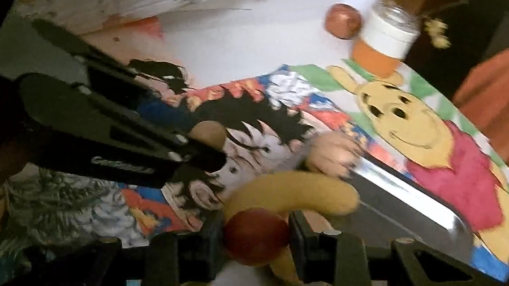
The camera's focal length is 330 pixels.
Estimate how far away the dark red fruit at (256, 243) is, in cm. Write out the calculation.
True size ≈ 2.3 cm
Endpoints: (256, 209), (256, 266)
Size in pixels = 266 - 209 = 57 px
Distance from the camera = focal length × true size / size in pixels = 330 × 2.3 / 57 = 13.3 cm
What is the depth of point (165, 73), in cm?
36.8
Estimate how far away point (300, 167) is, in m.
0.305
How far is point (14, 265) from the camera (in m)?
0.171
